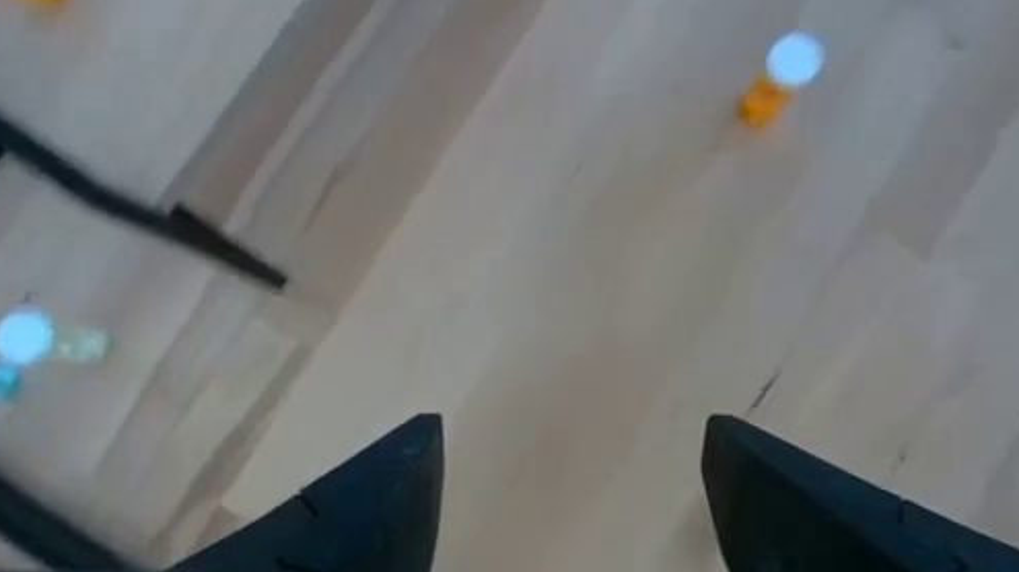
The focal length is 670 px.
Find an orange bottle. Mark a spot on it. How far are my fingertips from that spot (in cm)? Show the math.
Where the fingertips would meet: at (569, 457), depth ≈ 11.0 cm
Orange bottle: at (793, 68), depth ≈ 34.7 cm
Forward = object depth - fingertip depth = 34.7 - 11.0 = 23.7 cm
Right of the fingertips ≈ 14.0 cm
Down from the fingertips ≈ -16.2 cm
Total distance = √(forward² + right² + down²) = √(23.7² + 14.0² + (-16.2)²) = 31.9 cm
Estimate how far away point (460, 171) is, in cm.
41.0
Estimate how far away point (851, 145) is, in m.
0.40
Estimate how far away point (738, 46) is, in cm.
41.0
